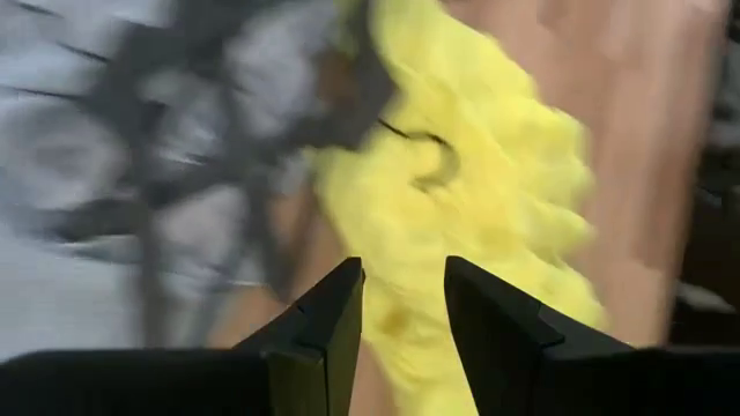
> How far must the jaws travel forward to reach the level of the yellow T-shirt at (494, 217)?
Roughly 8.9 in
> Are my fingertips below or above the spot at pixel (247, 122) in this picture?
Below
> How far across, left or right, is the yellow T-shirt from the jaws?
Right: 4.0 in
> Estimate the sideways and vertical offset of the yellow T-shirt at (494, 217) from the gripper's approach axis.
Right: 4.0 in, down: 2.6 in
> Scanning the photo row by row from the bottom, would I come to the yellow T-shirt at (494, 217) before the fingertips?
No
